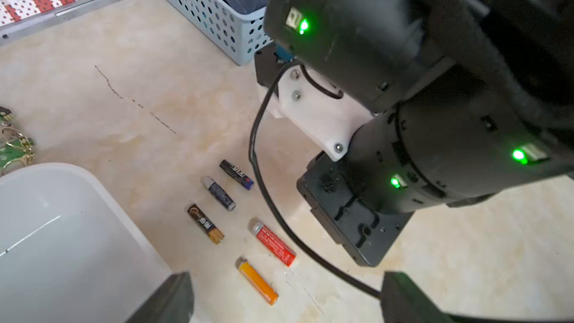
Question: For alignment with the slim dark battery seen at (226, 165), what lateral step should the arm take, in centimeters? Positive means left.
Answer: 6.4

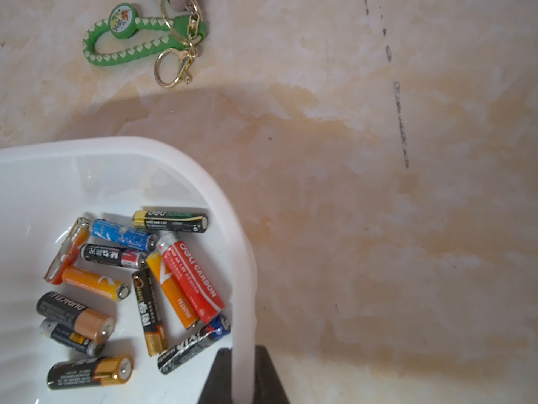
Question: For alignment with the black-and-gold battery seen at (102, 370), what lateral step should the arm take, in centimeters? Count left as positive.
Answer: 7.6

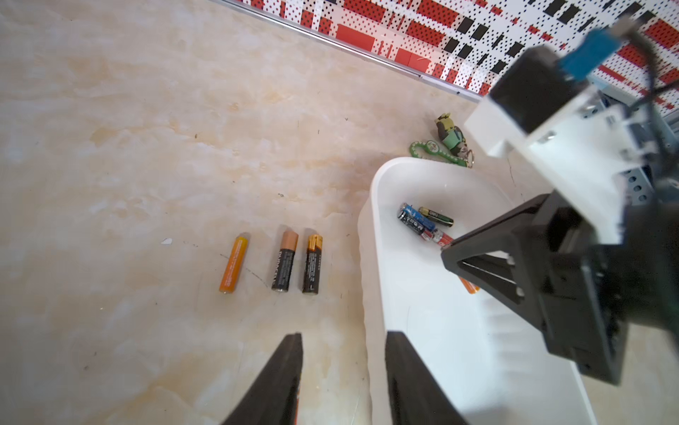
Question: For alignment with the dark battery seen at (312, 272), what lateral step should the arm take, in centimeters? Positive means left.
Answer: 2.6

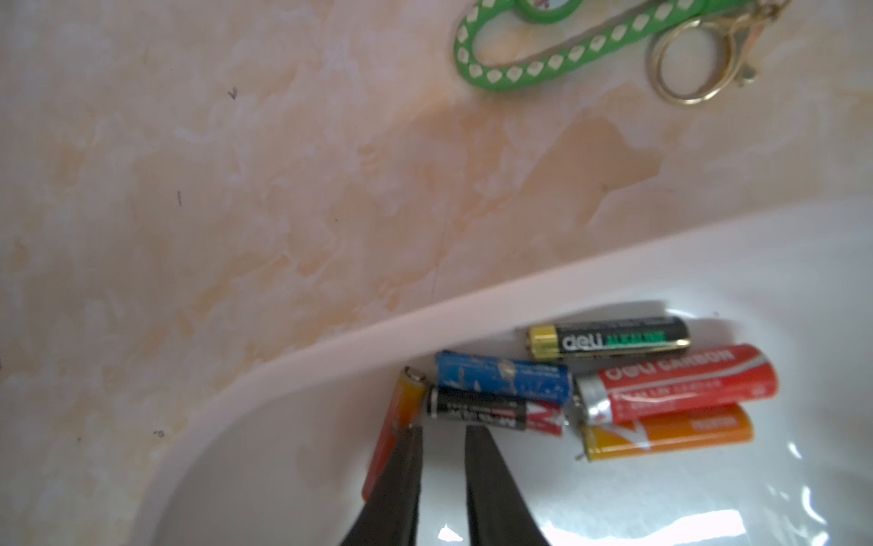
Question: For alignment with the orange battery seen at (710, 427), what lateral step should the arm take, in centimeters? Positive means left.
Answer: -7.7

